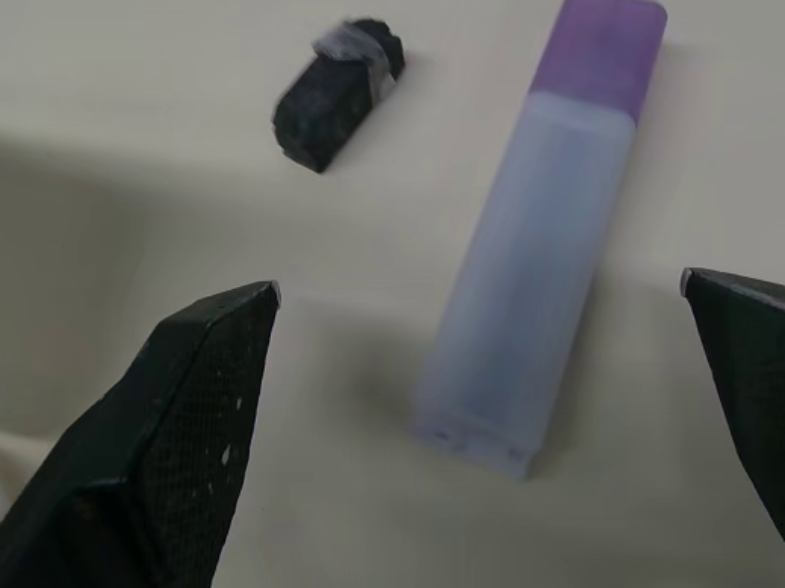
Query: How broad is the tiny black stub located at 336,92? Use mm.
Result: About 19 millimetres.
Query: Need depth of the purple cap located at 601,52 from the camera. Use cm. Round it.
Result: About 14 centimetres.
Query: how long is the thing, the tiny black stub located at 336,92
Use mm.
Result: About 43 millimetres.
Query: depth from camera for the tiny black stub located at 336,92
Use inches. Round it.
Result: About 6 inches.
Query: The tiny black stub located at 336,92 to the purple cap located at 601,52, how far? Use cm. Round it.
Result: About 6 centimetres.
